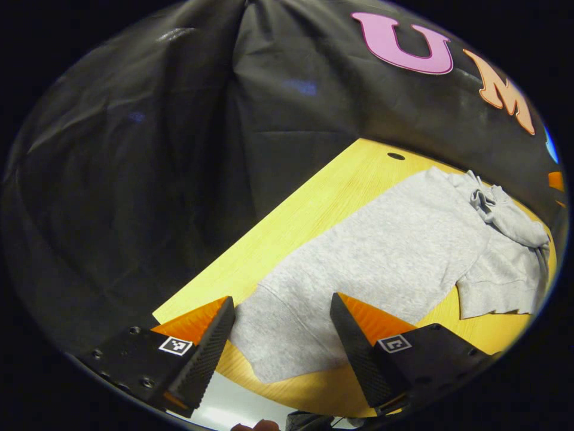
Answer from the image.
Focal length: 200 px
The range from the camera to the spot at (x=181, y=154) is 0.382 meters.
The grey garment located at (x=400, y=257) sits 0.177 meters from the camera.
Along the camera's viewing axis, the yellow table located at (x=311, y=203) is 0.261 meters out.
